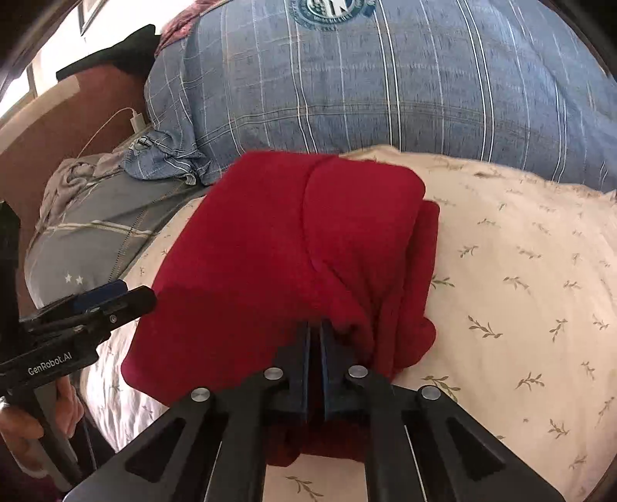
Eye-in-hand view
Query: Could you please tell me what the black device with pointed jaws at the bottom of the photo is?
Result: A robotic gripper
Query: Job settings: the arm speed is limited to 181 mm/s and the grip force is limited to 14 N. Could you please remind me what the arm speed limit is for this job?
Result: The arm speed is limited to 181 mm/s.
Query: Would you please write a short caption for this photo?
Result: A black gripper reaches into a folded red fabric item lying on a cream, leaf-patterned cloth.
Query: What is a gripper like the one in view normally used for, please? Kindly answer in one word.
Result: Grasping
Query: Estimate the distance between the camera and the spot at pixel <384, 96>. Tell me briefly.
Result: The spot at pixel <384, 96> sits 11.4 inches from the camera.
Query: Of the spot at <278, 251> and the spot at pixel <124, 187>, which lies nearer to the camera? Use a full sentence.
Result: Between the spot at <278, 251> and the spot at pixel <124, 187>, the one more in the foreground is the spot at <278, 251>.
